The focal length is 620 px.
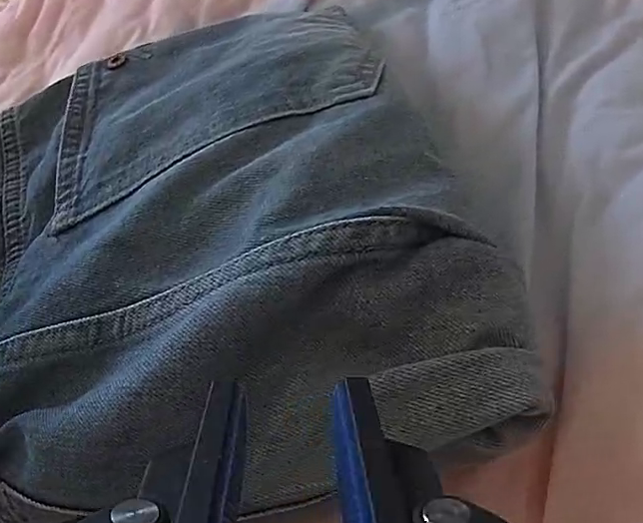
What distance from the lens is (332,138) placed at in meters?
0.208

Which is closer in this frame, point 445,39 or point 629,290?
point 629,290

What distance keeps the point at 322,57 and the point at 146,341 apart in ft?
0.465

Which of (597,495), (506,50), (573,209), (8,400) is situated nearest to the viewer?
(597,495)

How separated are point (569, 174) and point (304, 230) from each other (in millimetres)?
133

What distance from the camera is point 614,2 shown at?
0.970 ft

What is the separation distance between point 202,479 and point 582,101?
0.255 metres

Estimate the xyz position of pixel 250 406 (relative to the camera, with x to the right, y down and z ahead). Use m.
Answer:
(-0.020, 0.041, 0.169)

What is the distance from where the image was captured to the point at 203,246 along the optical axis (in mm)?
196

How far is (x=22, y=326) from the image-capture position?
199 mm

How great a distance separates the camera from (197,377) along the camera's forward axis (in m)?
0.169

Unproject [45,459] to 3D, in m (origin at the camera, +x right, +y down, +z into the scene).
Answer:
(-0.086, 0.063, 0.172)

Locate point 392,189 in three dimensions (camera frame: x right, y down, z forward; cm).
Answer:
(2.3, -2.3, 19.6)

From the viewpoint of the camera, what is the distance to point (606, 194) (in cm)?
23.2

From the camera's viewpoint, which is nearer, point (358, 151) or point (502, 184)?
point (358, 151)

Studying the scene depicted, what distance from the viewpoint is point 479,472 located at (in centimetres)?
18.4

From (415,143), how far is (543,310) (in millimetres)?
78

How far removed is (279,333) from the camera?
0.564ft

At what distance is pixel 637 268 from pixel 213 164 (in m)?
0.160

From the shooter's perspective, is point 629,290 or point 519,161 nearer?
point 629,290

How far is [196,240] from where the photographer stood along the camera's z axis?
199 mm

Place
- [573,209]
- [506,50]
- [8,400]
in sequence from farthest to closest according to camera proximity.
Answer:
[506,50], [573,209], [8,400]
